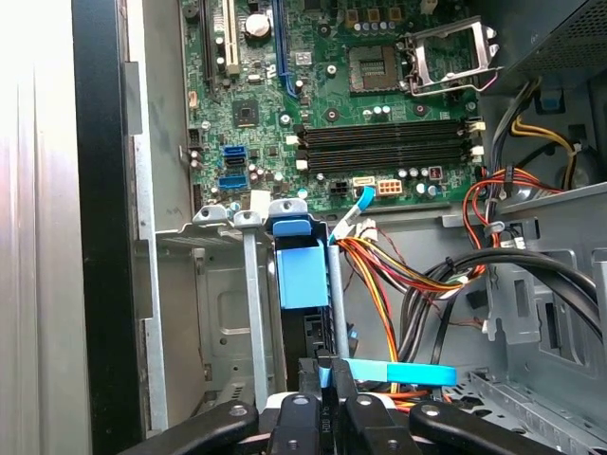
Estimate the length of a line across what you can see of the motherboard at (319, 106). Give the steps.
Real size ~ 24.6 cm
Endpoints: (188, 106), (476, 106)
Size in the image = 476 - 188 = 288 px
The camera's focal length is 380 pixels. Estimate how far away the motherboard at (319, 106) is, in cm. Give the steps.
Distance from the camera = focal length * real size / size in the image = 380 * 24.6 / 288 = 32.5 cm
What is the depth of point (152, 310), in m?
0.154
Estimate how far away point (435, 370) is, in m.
0.164
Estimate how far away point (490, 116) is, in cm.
33.0
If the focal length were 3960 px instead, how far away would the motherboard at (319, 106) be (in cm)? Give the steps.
Distance from the camera = focal length * real size / size in the image = 3960 * 24.6 / 288 = 338.2 cm
